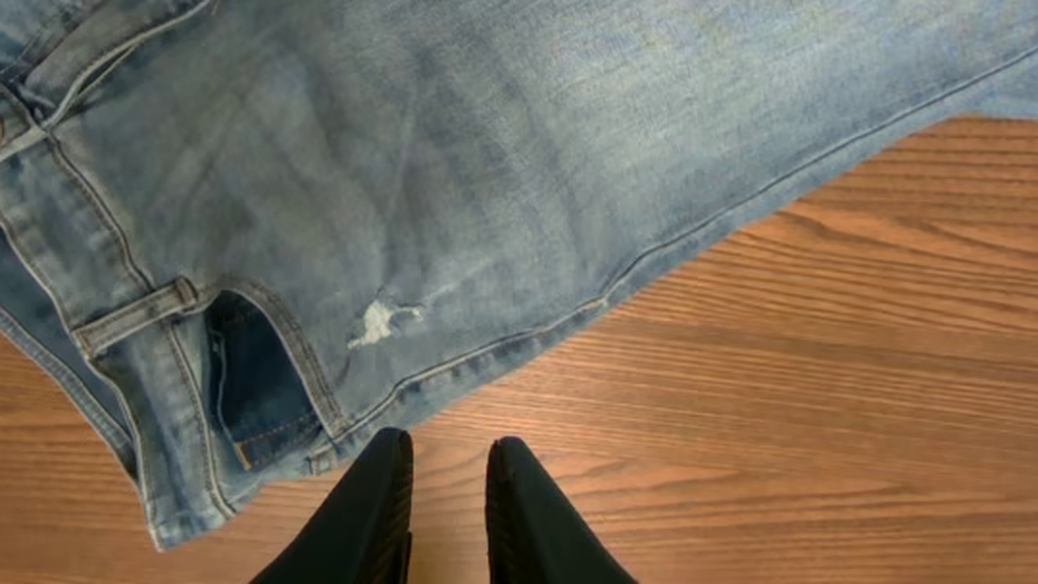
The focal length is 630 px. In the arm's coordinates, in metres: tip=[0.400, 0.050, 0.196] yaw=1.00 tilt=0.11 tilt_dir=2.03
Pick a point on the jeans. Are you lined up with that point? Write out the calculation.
Jeans: at (291, 141)
Spot straight below the gripper: (427, 158)
Offset right in the picture: about -0.060 m
Offset up in the picture: about 0.009 m
Picture right, in the arm's axes = (cos(yaw), sin(yaw)) = (cos(1.00), sin(1.00)) = (0.540, 0.841)
Picture up, in the arm's axes = (-sin(yaw), cos(yaw)) = (-0.841, 0.540)
Move = offset right * picture right + offset up * picture up = -0.060 * (0.540, 0.841) + 0.009 * (-0.841, 0.540) = (-0.040, -0.046) m
Target = tip + move = (0.400, 0.050) + (-0.040, -0.046) = (0.360, 0.004) m
Distance to move = sqrt((-0.040)^2 + (-0.046)^2) = 0.061 m
Lined up (within 0.02 m)? 0.061 >= 0.02, so no
